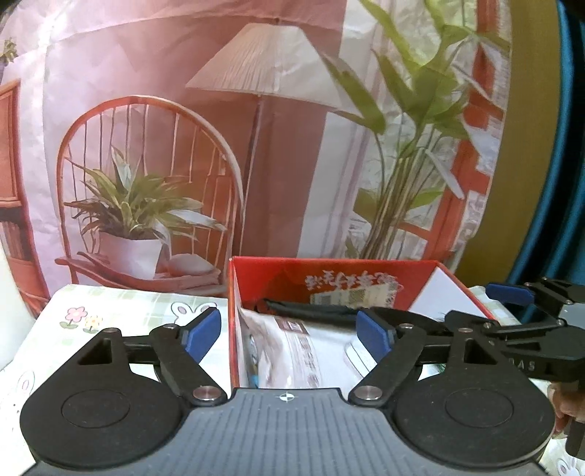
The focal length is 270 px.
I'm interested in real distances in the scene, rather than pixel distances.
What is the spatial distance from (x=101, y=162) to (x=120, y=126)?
7.5 centimetres

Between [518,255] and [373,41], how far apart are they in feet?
2.203

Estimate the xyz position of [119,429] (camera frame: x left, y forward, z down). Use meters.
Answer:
(0.037, 0.041, 0.040)

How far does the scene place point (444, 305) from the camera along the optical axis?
1.073 ft

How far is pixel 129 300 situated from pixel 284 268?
0.268 m

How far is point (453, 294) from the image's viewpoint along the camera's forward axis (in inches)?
12.53

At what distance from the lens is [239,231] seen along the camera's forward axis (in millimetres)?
467

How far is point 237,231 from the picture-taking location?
0.466 metres

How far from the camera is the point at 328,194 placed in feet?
1.523

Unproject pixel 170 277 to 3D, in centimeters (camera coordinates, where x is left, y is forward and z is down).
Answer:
(22.1, 48.3, 6.0)

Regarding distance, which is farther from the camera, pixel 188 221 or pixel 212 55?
pixel 188 221

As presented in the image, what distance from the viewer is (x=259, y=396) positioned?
0.197 ft

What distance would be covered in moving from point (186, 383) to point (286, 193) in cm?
40.5

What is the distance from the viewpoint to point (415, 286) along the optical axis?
37.2 cm

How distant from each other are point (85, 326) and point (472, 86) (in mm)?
769

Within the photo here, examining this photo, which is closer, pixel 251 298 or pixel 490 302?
pixel 251 298

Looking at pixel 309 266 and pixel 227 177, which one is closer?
pixel 309 266

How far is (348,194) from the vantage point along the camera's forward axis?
47.2 centimetres

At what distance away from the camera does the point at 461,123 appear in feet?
1.306

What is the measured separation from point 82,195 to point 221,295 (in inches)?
13.45

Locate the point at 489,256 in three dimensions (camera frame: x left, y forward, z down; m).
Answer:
(-0.525, 0.569, 0.026)
